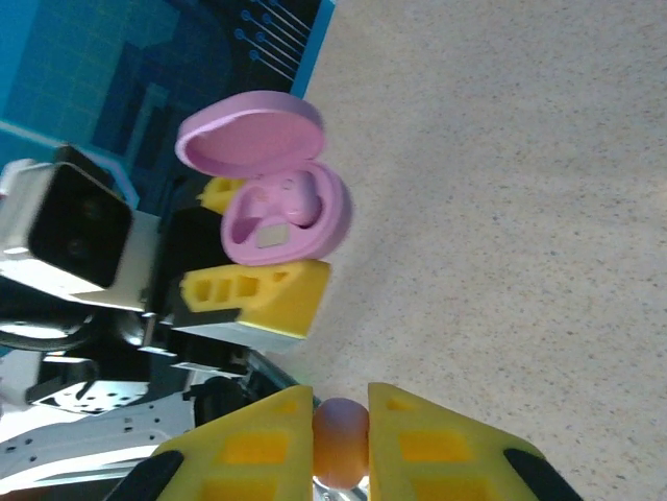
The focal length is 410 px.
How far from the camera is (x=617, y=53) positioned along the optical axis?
0.38 metres

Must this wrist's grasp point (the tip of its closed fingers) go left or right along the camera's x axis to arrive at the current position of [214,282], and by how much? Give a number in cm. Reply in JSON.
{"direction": "left", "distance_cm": 5.2}

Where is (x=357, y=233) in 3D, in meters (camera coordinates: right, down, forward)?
(0.032, -0.030, 0.577)

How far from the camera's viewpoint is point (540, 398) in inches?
14.02

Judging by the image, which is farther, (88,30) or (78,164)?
(88,30)

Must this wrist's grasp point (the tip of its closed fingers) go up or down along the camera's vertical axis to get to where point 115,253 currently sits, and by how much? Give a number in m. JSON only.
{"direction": "up", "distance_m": 0.035}

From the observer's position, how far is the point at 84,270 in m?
0.16

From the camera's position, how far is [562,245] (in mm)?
375

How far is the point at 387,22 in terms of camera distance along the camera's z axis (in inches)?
25.56

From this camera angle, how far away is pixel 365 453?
3.27 inches

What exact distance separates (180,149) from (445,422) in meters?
0.13

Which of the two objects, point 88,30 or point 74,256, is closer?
point 74,256

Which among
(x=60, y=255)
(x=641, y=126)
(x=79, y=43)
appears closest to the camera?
(x=60, y=255)

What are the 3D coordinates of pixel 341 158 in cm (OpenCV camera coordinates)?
(1.0, -15.3, 64.6)

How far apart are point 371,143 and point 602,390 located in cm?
42.2

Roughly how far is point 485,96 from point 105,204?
0.44 meters

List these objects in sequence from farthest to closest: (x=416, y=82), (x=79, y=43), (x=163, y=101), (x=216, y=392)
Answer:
1. (x=163, y=101)
2. (x=79, y=43)
3. (x=416, y=82)
4. (x=216, y=392)

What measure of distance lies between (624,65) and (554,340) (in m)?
0.26

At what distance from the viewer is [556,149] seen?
0.40m

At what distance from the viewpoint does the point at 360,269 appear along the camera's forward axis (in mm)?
555

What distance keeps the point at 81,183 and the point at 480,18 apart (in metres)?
0.53

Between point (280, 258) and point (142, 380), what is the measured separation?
0.21 meters

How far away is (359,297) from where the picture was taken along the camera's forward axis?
544 mm

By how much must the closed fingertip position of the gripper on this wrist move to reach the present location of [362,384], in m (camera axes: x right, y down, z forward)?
(0.032, 0.125, 0.409)

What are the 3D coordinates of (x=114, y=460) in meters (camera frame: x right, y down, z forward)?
(-0.236, 0.220, 0.431)

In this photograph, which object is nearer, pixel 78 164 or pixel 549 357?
pixel 78 164

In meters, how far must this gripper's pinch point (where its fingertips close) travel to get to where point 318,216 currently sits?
0.08
